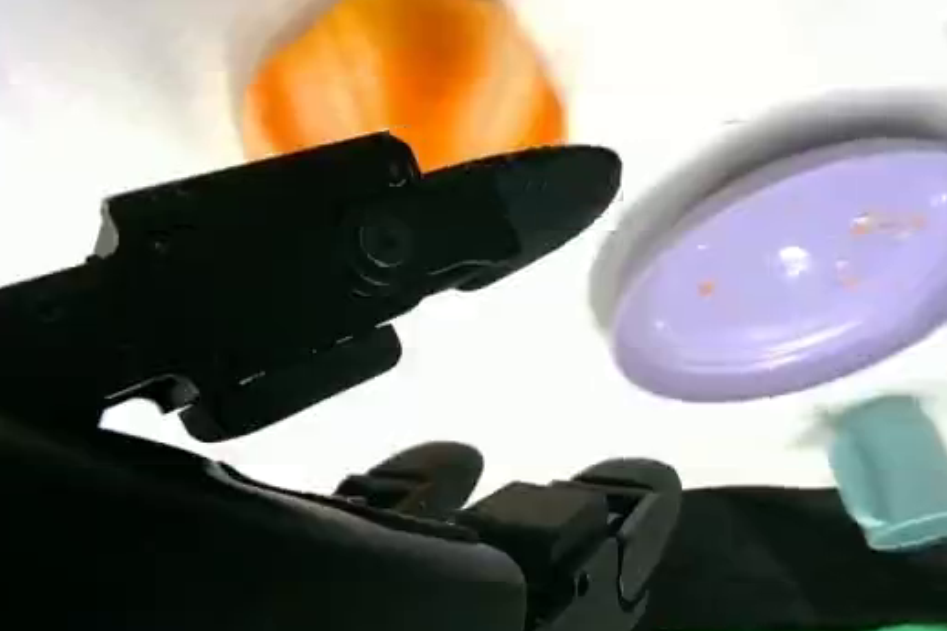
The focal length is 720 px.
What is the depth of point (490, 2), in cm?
21.5
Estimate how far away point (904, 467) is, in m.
0.518
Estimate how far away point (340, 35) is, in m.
0.206
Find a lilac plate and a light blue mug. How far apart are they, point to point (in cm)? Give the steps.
Lilac plate: pixel (830, 258), depth ≈ 36.0 cm
Light blue mug: pixel (907, 496), depth ≈ 50.8 cm
Difference in the image plane ≈ 18.0 cm
Depth difference = 50.8 - 36.0 = 14.8 cm
Distance = sqrt(difference in the image plane^2 + depth difference^2) = sqrt(18.0^2 + 14.8^2) = 23.3 cm
